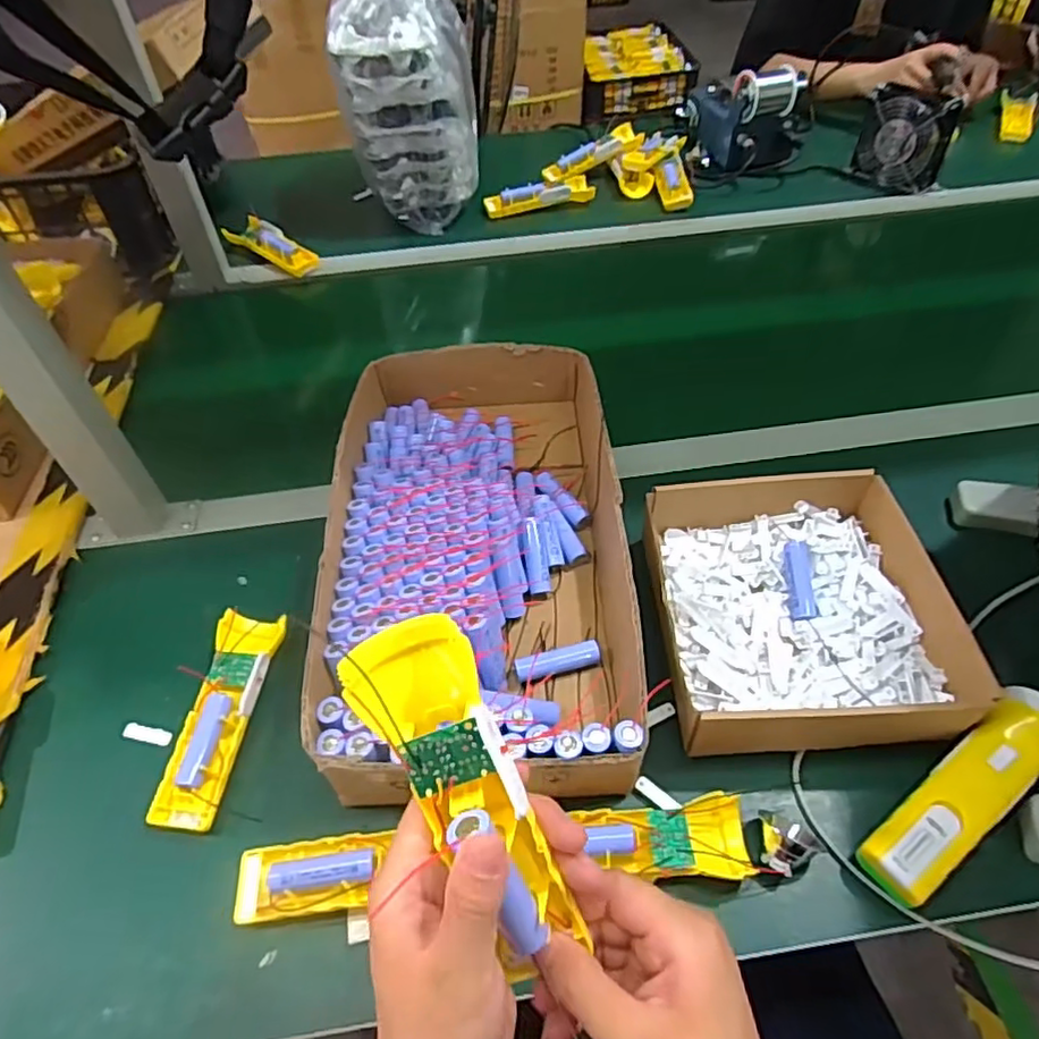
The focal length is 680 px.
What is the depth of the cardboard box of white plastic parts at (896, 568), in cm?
53.2
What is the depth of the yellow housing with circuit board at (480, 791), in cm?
27.9
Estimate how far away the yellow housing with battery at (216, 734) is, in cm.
50.6
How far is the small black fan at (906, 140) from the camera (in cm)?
99.2
